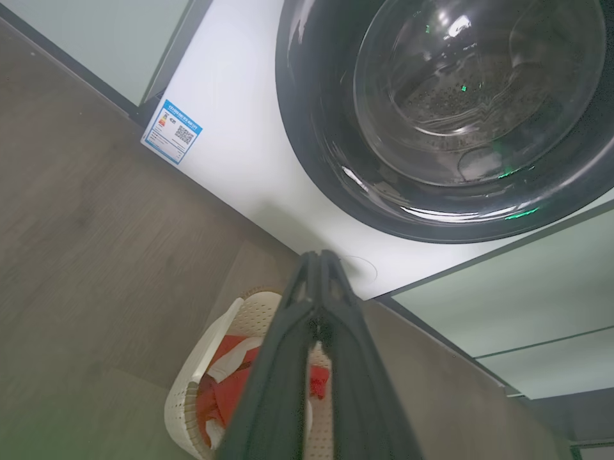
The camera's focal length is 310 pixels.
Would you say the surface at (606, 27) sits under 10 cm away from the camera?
no
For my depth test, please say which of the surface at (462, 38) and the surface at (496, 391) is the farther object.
The surface at (496, 391) is the more distant one.
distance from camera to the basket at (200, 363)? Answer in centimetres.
Its depth is about 34.8 cm.
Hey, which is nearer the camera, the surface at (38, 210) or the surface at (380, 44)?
The surface at (380, 44) is the nearer one.
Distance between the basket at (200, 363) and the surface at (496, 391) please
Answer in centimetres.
Straight line: 117.2 cm.
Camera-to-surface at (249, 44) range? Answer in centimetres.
Somewhere near 39.8 cm.
